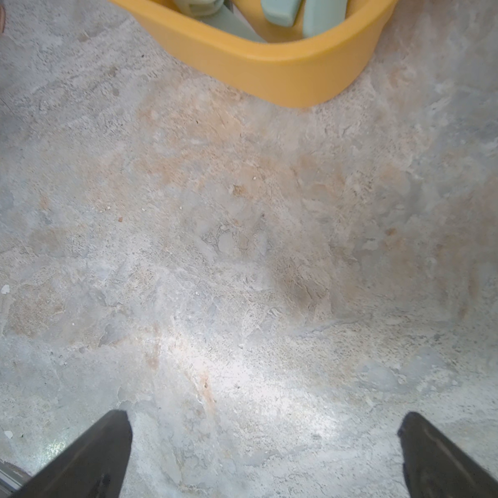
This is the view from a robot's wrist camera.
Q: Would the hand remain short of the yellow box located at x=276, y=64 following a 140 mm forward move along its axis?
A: no
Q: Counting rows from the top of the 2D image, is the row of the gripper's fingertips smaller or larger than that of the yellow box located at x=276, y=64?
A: larger
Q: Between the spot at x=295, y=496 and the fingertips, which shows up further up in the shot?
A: the fingertips
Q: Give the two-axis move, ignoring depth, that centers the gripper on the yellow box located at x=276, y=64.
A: right by 4 mm and up by 103 mm
